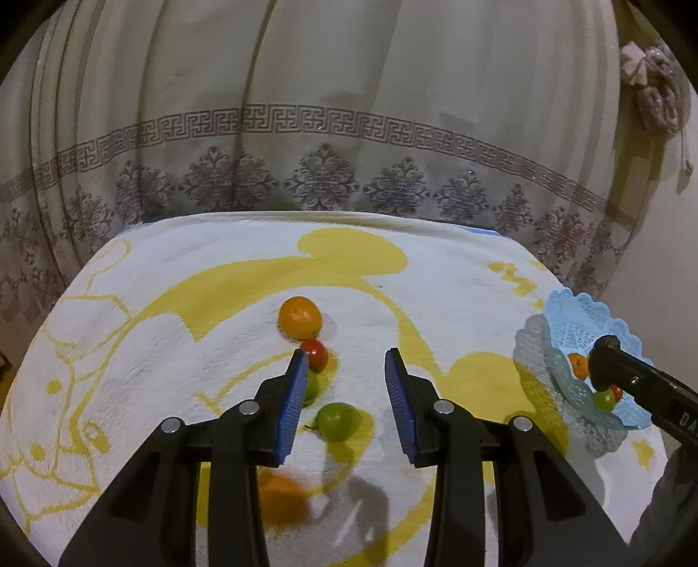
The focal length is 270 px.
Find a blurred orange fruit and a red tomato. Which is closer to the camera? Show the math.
Blurred orange fruit: pixel (282, 500), depth ≈ 13.0 cm
Red tomato: pixel (315, 353), depth ≈ 20.8 cm
Compare the depths: 13.0 < 20.8
Answer: blurred orange fruit
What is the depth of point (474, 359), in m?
0.243
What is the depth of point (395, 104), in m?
0.382
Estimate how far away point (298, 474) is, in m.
0.146
